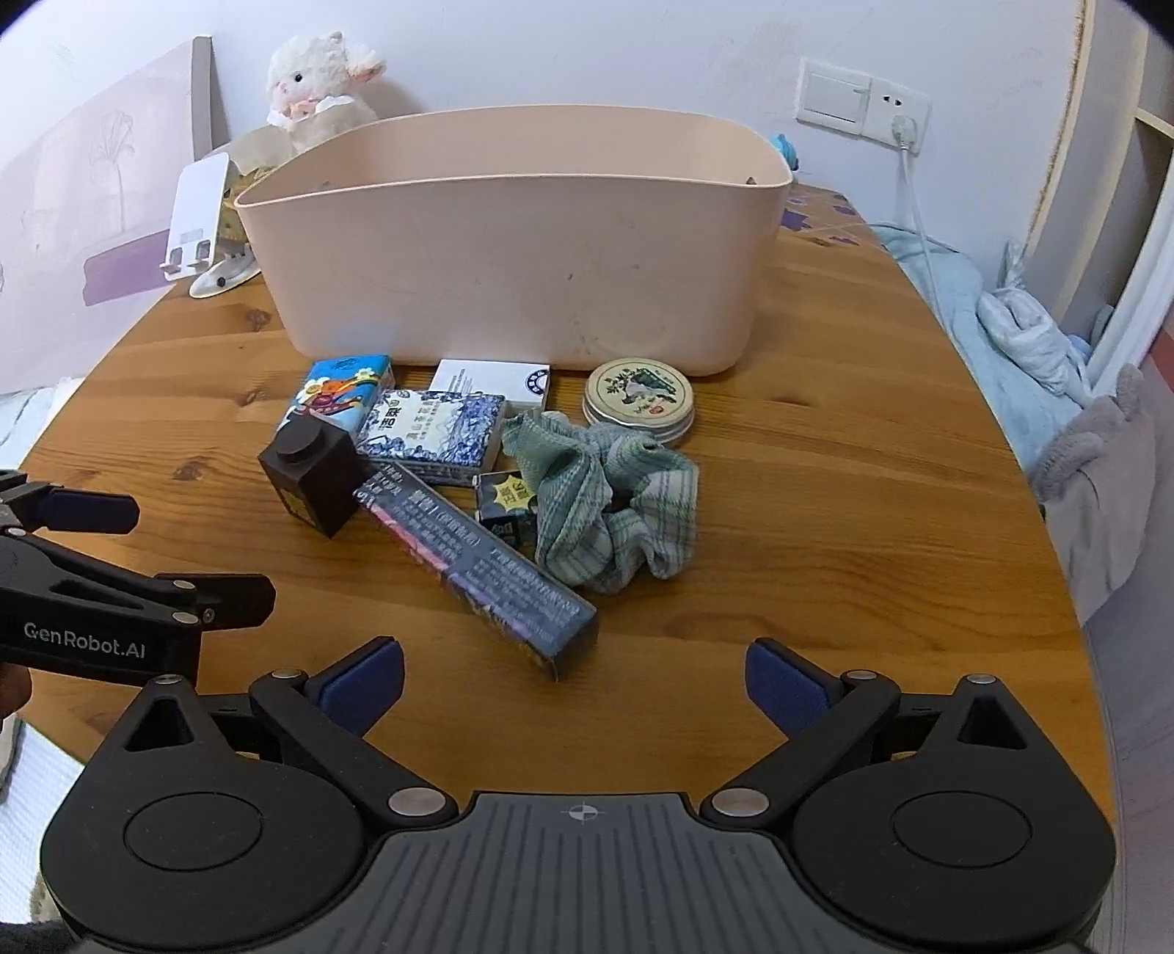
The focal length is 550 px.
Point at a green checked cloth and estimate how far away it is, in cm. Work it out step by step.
Position in the image: (608, 500)
Endpoints: (535, 513), (696, 469)
Size in pixels = √((696 - 535)² + (513 - 469)²) = 167 px
Physical size ≈ 6.1 cm
Depth = focal length × physical size / size in pixels = 550 × 6.1 / 167 = 20.1 cm
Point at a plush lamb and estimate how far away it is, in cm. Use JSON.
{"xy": [318, 80], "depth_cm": 41.9}
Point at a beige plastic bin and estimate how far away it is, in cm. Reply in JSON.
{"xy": [513, 249], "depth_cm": 22.3}
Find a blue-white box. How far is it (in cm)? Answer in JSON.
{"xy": [436, 434], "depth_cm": 23.7}
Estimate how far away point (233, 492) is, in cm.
24.9
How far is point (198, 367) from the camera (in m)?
0.325
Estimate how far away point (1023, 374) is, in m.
0.443
